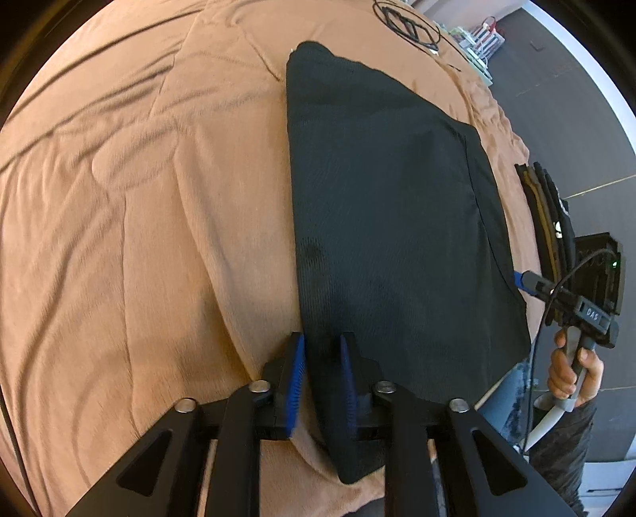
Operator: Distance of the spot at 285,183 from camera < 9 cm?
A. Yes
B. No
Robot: B
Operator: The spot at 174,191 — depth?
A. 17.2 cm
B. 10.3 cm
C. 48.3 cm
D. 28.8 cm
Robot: B
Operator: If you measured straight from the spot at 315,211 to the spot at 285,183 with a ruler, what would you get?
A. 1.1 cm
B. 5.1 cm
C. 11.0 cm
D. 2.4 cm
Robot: D
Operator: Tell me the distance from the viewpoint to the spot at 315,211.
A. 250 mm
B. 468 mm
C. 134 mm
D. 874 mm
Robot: C
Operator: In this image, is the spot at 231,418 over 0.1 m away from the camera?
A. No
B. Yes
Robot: A
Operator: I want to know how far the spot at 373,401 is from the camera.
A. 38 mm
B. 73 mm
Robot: B
